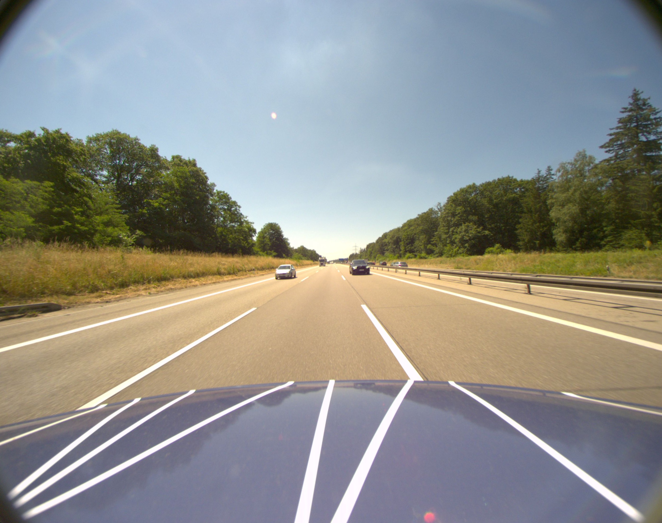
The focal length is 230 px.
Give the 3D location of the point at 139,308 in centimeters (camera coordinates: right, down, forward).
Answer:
(-825, 189, 993)

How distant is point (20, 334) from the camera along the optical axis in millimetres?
6379

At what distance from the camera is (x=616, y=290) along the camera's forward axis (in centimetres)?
602

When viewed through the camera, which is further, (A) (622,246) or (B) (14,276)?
(A) (622,246)

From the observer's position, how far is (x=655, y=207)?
1401 inches

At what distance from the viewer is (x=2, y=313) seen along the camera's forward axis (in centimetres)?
743

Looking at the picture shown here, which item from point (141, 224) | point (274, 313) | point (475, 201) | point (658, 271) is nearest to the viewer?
point (274, 313)

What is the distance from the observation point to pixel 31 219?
57.0 ft

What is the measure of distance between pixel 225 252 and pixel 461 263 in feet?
167

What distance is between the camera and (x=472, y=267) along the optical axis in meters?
44.7

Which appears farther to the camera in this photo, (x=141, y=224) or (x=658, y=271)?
(x=141, y=224)

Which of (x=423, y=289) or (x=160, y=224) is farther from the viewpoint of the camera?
(x=160, y=224)

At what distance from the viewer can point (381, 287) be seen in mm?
13765

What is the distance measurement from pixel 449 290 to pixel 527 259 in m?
33.3

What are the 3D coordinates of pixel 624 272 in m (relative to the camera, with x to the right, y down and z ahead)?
(27.54, 0.78, 21.90)

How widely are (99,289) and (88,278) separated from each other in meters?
0.75

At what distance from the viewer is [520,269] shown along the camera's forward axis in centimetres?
3304

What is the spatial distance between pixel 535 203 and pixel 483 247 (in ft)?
64.7

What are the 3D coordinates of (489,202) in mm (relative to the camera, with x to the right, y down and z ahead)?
(45242, -17806, 66956)

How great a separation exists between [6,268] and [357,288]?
15189mm

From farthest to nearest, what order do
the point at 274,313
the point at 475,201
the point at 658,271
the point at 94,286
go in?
the point at 475,201 → the point at 658,271 → the point at 94,286 → the point at 274,313

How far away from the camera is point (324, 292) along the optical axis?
1269cm

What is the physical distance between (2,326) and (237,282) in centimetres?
1472
